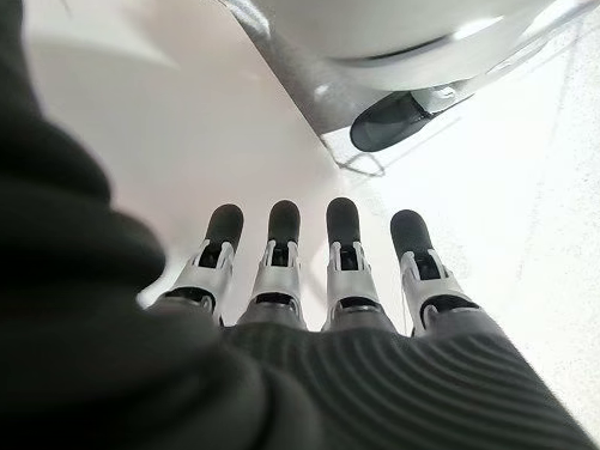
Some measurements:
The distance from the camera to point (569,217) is 50.0 cm.
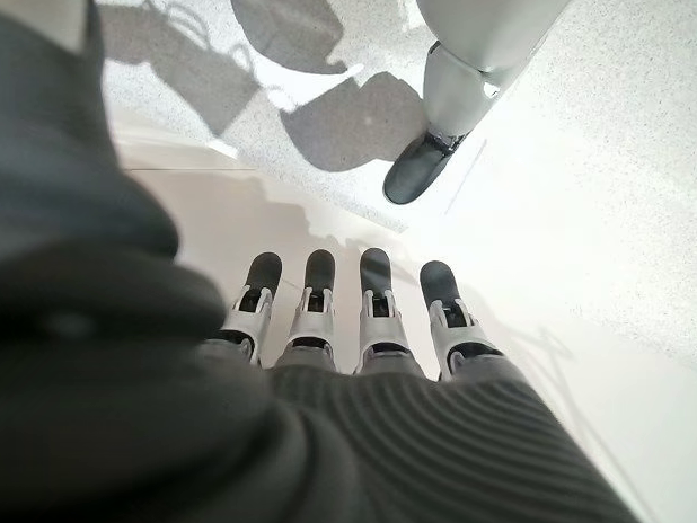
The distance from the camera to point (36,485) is 3.4 cm.
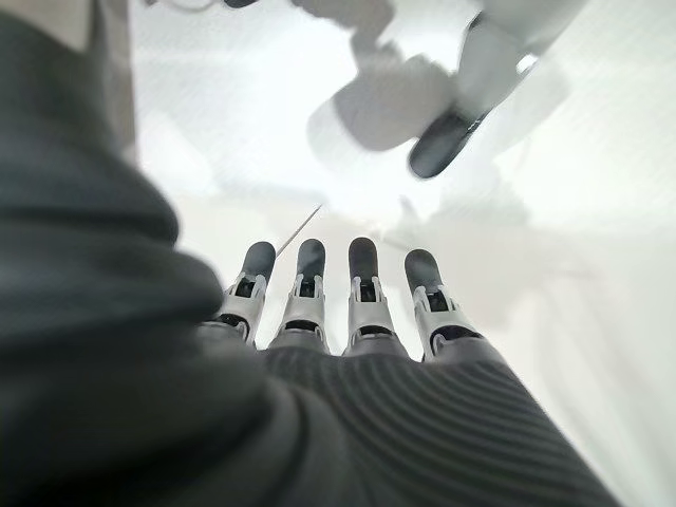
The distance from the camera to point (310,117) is 54.8 cm.
